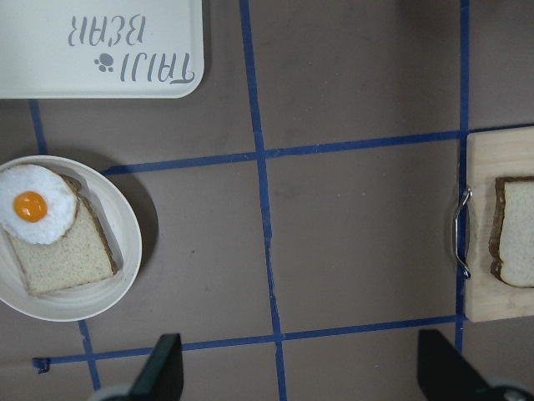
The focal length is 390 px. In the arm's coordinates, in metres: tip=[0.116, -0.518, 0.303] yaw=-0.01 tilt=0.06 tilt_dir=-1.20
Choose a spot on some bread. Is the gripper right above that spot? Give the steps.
Bread: at (512, 231)
Spot straight below the gripper: (273, 206)
Gap right in the picture ≈ 0.275 m
Gap up in the picture ≈ -0.032 m
Picture right, in the arm's axes = (cos(yaw), sin(yaw)) = (cos(-0.01), sin(-0.01)) = (1.000, -0.010)
Picture up, in the arm's axes = (-sin(yaw), cos(yaw)) = (0.010, 1.000)
Move = gap right × picture right + gap up × picture up = 0.275 × (1.000, -0.010) + (-0.032) × (0.010, 1.000) = (0.275, -0.035) m
New position = tip + move = (0.116, -0.518) + (0.275, -0.035) = (0.391, -0.553) m
Length of the move = √(0.275² + (-0.035)²) = 0.277 m
Lined up (within 0.02 m)? 0.277 ≥ 0.02, so no
